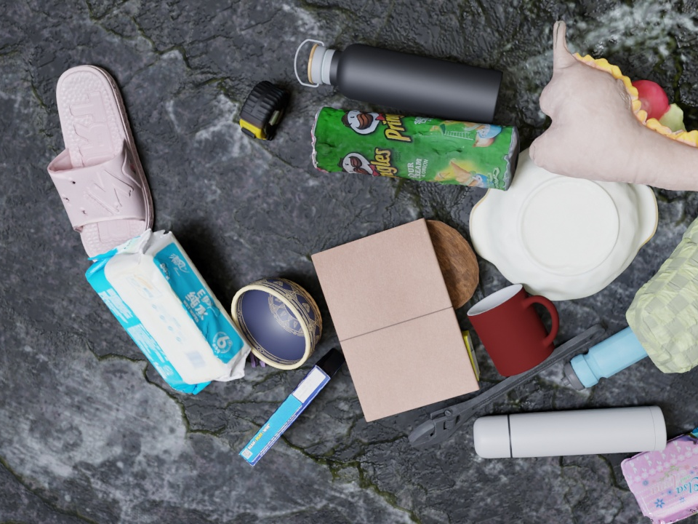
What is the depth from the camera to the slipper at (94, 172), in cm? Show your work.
Edge pixels: (67, 69), (119, 244)
Actual size across the line of sight ≈ 21.5 cm
Size in the image = √((119 − 67)² + (244 − 69)²) = 183 px
Focal length ≈ 670 px
Depth = focal length × actual size / size in the image = 670 × 21.5 / 183 = 78.7 cm
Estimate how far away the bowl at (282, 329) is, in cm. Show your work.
Edge pixels: (231, 317), (321, 317)
Actual size across the line of sight ≈ 10.7 cm
Size in the image = 321 − 231 = 90 px
Depth = focal length × actual size / size in the image = 670 × 10.7 / 90 = 79.7 cm
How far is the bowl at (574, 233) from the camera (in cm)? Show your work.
Edge pixels: (475, 203), (636, 255)
Actual size across the line of sight ≈ 19.2 cm
Size in the image = √((636 − 475)² + (255 − 203)²) = 169 px
Depth = focal length × actual size / size in the image = 670 × 19.2 / 169 = 76.1 cm
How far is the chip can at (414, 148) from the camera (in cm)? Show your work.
Edge pixels: (310, 136), (517, 158)
Actual size across the line of sight ≈ 23.0 cm
Size in the image = √((517 − 310)² + (158 − 136)²) = 208 px
Depth = focal length × actual size / size in the image = 670 × 23.0 / 208 = 74.1 cm
